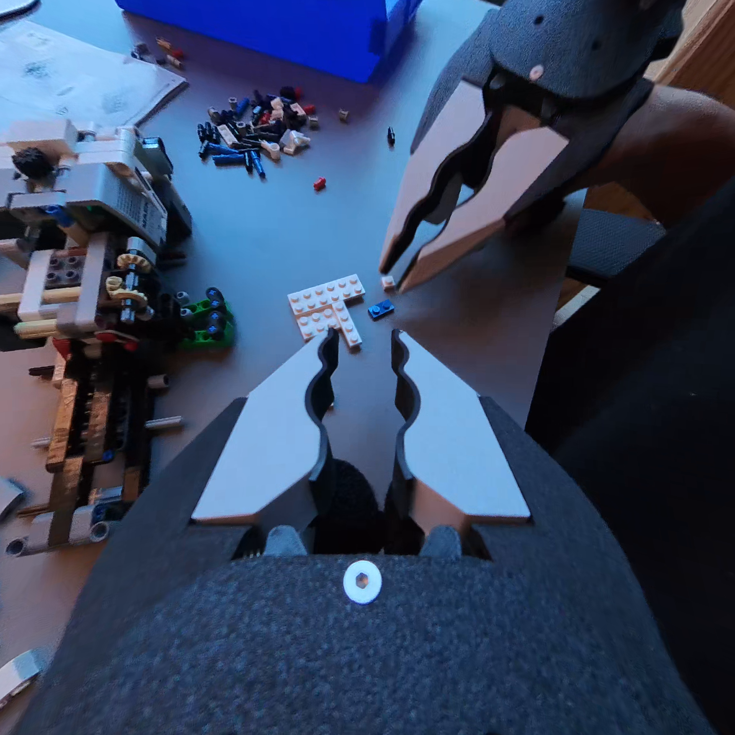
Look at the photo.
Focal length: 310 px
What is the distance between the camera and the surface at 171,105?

around 26.5 cm

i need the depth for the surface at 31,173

around 13.9 cm

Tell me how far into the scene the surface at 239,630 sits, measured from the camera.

around 4.4 cm

